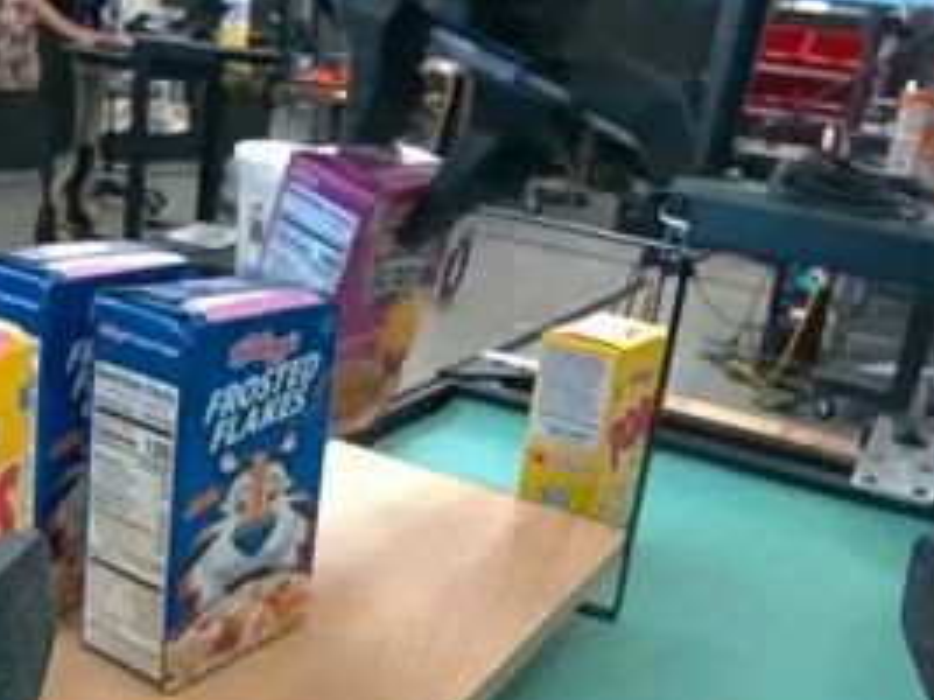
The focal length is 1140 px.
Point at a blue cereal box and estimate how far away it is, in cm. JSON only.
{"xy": [215, 351], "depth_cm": 33.4}
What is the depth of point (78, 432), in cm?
37.7
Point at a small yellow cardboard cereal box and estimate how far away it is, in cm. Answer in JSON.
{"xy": [596, 393], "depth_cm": 56.1}
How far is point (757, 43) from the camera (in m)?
1.149
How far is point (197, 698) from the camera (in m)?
0.363
